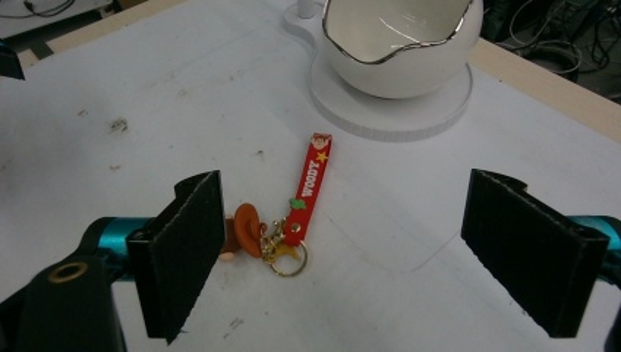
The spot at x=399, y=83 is 5.2 cm above the table.
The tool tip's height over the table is 13.2 cm.
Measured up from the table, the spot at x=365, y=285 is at 0.0 cm.
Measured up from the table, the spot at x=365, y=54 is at 2.1 cm.
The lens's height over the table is 22.9 cm.
